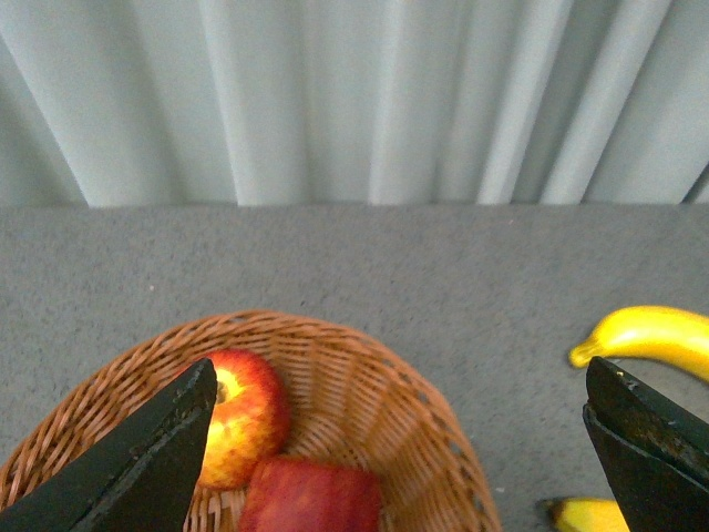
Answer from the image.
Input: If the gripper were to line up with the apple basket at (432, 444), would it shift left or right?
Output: right
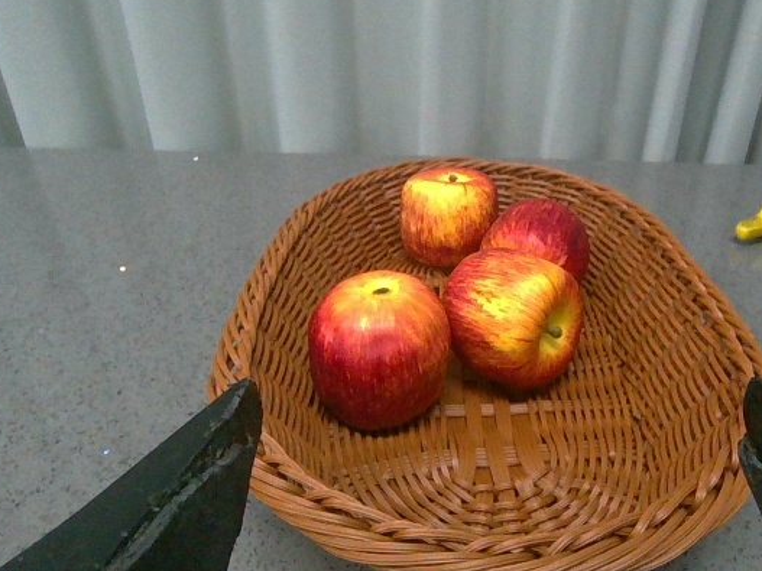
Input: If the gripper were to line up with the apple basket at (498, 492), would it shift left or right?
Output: right
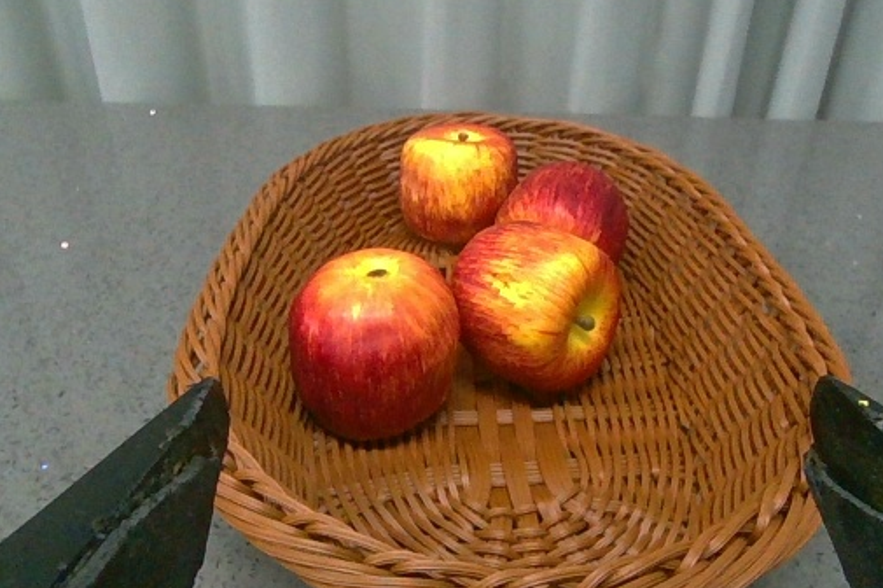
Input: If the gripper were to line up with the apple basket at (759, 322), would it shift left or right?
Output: right
